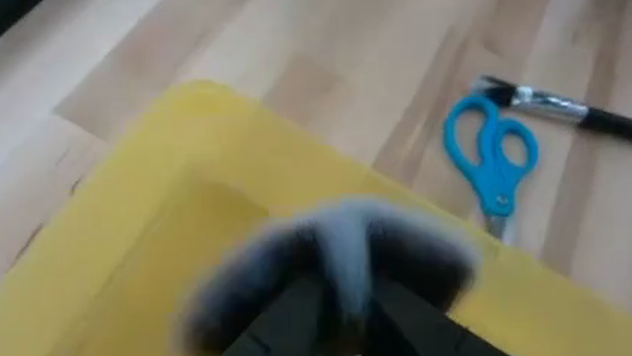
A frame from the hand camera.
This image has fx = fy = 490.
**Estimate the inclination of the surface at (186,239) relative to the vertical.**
89°

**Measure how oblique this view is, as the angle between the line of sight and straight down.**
30°

